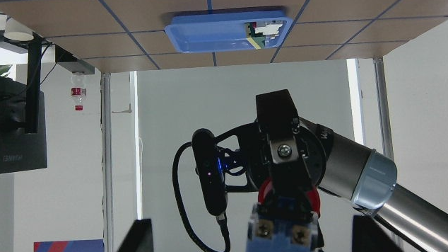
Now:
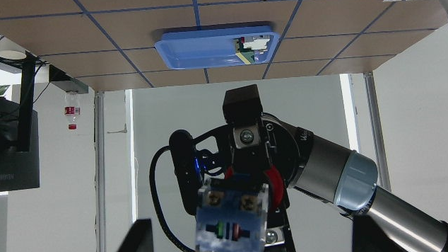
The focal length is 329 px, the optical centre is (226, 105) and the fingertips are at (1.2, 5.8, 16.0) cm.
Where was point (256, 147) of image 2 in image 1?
[294, 163]
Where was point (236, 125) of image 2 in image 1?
[271, 138]
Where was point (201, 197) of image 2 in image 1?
[251, 228]
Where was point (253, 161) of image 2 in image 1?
[290, 176]
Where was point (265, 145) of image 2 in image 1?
[303, 160]
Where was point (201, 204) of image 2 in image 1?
[250, 235]
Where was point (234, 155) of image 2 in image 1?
[271, 170]
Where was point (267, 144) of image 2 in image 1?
[304, 158]
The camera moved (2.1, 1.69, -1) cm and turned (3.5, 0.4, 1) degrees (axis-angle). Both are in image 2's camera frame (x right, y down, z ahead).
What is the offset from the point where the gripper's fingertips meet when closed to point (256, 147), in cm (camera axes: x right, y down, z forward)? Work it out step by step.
Match in image 1: (294, 163)
Lens distortion: small
Corrected for the turn = (294, 163) rotated by (-3.5, -0.4, -1) degrees = (294, 183)
Disparity in x = 294 - 256 = 38 px
Pixels from centre = 294 - 226 = 68 px
Depth = (focal length * move right - pixels from centre * move ahead) / disparity = (329 * 2.1 - 68 * (-1)) / 38 = (690.9 - (-68)) / 38 = 758.9 / 38 = 20.0 cm
Right of the camera = (x - centre x) * depth / focal length = (256 - 226) * 20.0 / 329 = 1.8 cm
Down from the camera = (y - centre y) * depth / focal length = (147 - 105) * 20.0 / 329 = 2.6 cm
From the fingertips = (right, down, depth) - fingertips = (1.8, 2.6, 20.0) - (1.2, 5.8, 16.0) = (0.6, -3.2, 4.0) cm
Between the fingers? no
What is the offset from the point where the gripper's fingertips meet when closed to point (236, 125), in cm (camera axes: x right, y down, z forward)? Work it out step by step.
Match in image 1: (271, 138)
Lens distortion: small
Corrected for the turn = (271, 138) rotated by (-3.5, -0.4, -1) degrees = (270, 158)
Disparity in x = 270 - 236 = 34 px
Pixels from centre = 270 - 226 = 44 px
Depth = (focal length * move right - pixels from centre * move ahead) / disparity = (329 * 2.1 - 44 * (-1)) / 34 = (690.9 - (-44)) / 34 = 734.9 / 34 = 21.6 cm
Right of the camera = (x - centre x) * depth / focal length = (236 - 226) * 21.6 / 329 = 0.7 cm
Down from the camera = (y - centre y) * depth / focal length = (125 - 105) * 21.6 / 329 = 1.3 cm
From the fingertips = (right, down, depth) - fingertips = (0.7, 1.3, 21.6) - (1.2, 5.8, 16.0) = (-0.5, -4.5, 5.6) cm
Between the fingers? no
